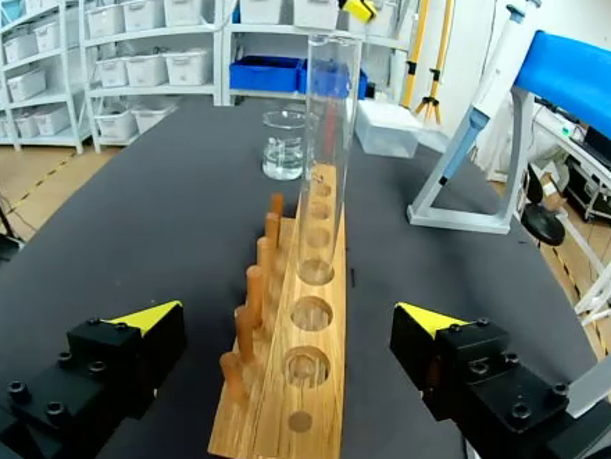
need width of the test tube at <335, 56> 0.7 in.
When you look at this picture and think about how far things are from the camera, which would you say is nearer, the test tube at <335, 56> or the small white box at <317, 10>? The test tube.
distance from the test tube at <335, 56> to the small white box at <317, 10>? 65.3 in.
